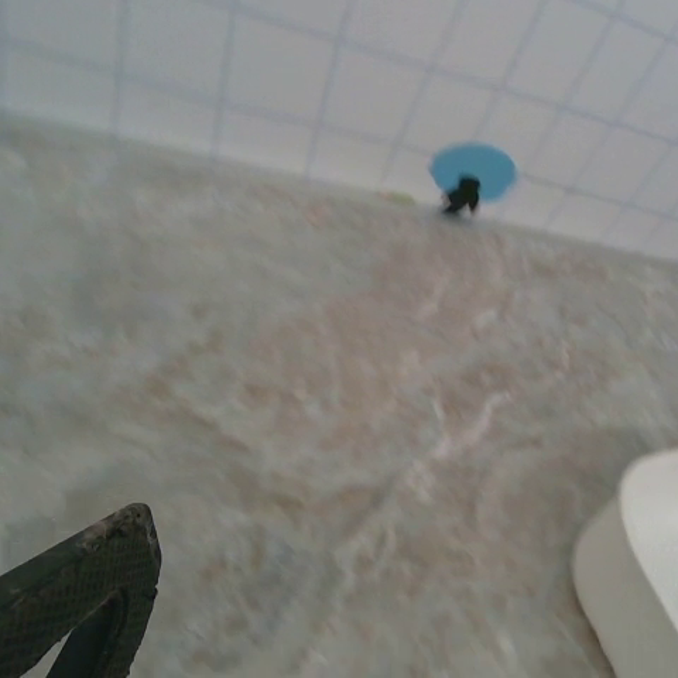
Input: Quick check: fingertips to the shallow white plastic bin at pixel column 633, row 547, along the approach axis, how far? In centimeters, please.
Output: Approx. 10.3cm.
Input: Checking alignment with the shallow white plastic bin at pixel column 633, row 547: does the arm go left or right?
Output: Right.
